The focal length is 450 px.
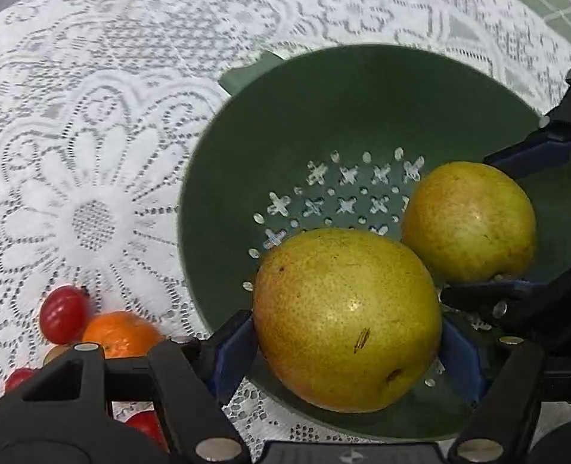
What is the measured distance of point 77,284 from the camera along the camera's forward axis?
0.824 feet

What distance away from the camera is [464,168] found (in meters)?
0.18

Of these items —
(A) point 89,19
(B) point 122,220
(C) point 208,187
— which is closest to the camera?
(C) point 208,187

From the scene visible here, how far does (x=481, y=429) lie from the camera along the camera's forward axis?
2.50 inches

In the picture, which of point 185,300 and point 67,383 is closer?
point 67,383

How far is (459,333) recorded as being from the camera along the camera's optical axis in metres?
0.12

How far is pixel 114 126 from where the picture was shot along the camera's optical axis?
298 mm

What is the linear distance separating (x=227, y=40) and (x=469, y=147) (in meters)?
0.21

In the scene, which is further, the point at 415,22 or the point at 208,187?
the point at 415,22

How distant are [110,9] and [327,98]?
25.5 cm

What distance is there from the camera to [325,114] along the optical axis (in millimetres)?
247

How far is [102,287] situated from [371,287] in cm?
18.8

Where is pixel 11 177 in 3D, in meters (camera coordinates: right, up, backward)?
(-0.203, 0.037, -0.280)

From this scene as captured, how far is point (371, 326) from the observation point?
117mm

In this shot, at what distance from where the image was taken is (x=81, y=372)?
90 mm

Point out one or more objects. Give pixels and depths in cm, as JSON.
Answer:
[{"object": "pear", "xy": [345, 320], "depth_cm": 11.8}, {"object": "green colander", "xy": [348, 96], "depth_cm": 24.1}]

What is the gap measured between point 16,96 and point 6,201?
10.1cm

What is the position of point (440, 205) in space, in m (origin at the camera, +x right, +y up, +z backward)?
(0.065, 0.011, -0.179)
